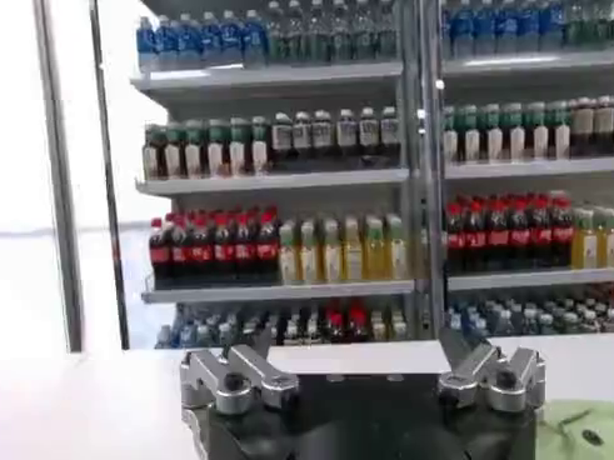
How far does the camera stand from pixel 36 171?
6.764 ft

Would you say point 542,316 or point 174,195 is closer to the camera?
point 542,316

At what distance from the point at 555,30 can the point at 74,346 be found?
95.95 inches

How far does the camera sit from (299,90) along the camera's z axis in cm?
146.1

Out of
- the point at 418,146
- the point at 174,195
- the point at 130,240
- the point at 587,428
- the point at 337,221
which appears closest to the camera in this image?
the point at 587,428

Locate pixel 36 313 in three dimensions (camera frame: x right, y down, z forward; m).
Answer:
(-1.343, 0.415, 2.124)

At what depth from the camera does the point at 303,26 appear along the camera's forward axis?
137.2 centimetres

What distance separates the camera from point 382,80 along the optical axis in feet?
4.47

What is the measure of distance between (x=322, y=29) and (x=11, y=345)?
2.12 metres

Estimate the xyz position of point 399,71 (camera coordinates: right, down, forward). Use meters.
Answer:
(0.300, -0.510, 1.317)

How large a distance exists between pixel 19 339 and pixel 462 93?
237.3 cm

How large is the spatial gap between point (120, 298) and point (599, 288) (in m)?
1.69

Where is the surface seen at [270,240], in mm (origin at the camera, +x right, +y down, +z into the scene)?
(-117, 35, 1373)

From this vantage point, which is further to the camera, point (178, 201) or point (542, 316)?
point (178, 201)

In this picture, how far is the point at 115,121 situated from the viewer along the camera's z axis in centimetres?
189.6

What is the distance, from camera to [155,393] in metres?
0.52

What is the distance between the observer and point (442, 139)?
1.29 meters

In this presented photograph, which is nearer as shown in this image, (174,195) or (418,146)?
(418,146)

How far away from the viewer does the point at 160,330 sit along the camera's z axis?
143.4 cm

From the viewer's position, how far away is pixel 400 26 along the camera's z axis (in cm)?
133.2

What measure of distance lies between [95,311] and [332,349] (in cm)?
185.0

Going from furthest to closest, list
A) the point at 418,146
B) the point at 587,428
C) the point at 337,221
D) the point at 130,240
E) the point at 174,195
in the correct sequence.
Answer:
the point at 130,240 > the point at 174,195 > the point at 337,221 > the point at 418,146 > the point at 587,428

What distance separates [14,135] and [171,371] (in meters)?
2.00
